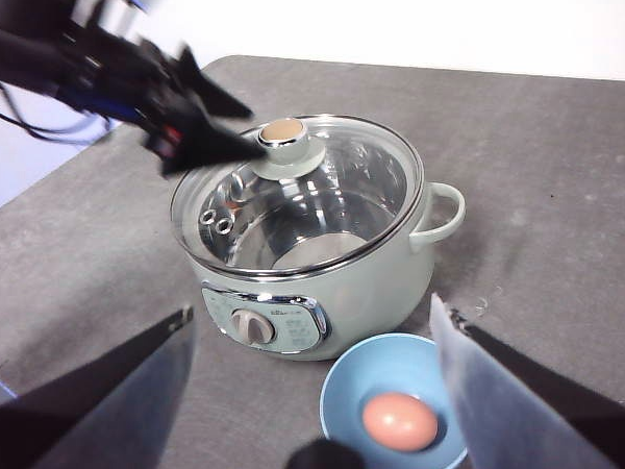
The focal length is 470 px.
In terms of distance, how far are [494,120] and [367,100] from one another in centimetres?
21.5

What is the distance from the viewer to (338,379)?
387 millimetres

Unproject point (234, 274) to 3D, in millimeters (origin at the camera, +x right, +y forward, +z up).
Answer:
(-62, 375, -32)

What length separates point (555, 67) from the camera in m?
0.72

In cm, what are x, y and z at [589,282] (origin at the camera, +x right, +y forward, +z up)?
(26.7, 45.4, -4.7)

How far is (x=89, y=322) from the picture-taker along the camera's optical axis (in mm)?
553

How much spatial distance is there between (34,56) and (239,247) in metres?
0.24

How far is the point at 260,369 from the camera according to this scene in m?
0.46

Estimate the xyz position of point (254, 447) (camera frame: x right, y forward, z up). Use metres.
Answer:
(-0.049, 0.407, -0.183)

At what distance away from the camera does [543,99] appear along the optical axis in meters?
0.69

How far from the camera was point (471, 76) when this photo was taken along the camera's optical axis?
77.9 cm

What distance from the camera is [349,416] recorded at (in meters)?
0.39

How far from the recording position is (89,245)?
0.66m

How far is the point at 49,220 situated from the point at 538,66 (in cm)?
79.3

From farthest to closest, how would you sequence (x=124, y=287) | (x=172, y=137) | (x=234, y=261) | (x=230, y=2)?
(x=230, y=2) → (x=124, y=287) → (x=234, y=261) → (x=172, y=137)

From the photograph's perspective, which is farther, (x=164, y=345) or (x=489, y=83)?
(x=489, y=83)

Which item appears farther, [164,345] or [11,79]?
[11,79]

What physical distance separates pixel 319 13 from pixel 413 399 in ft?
2.46

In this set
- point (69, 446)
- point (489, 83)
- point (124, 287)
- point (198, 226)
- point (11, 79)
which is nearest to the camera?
point (69, 446)

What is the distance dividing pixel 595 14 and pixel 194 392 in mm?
708

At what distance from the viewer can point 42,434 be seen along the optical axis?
6.7cm

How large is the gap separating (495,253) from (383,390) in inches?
7.90

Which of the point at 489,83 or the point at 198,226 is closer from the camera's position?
the point at 198,226
